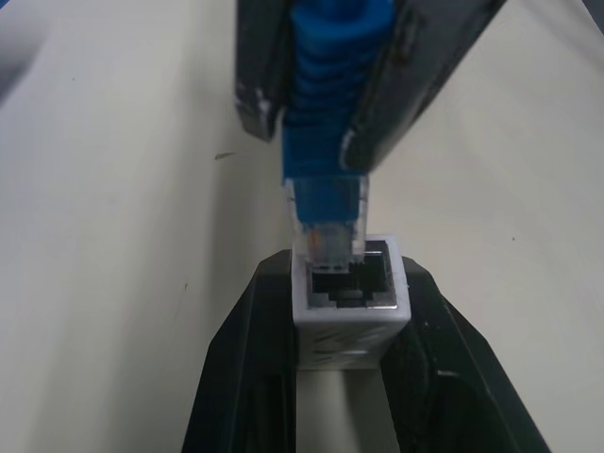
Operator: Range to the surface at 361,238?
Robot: 6 cm.
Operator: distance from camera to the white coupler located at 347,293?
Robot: 7 cm.
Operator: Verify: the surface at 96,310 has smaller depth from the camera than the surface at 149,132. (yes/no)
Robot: Yes.
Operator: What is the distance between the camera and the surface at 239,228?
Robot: 11 cm.
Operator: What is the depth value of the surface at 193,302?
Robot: 10 cm.
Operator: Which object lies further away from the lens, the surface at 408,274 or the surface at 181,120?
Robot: The surface at 181,120.
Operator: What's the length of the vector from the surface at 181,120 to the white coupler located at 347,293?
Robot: 10 cm.
